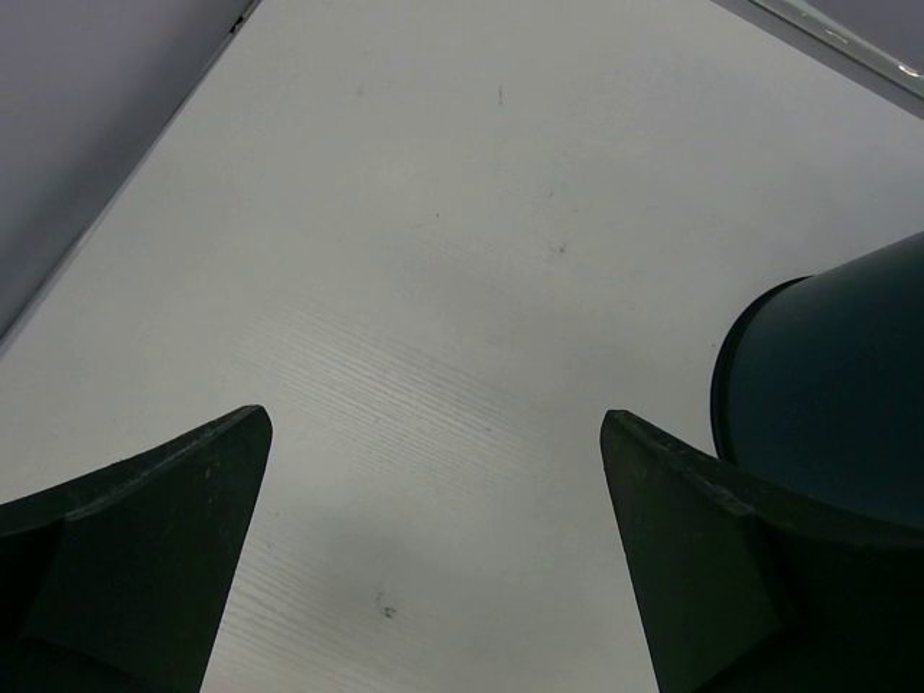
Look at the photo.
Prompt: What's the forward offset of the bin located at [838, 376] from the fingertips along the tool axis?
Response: 10.6 centimetres from the fingertips.

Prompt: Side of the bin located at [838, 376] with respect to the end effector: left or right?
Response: Right.

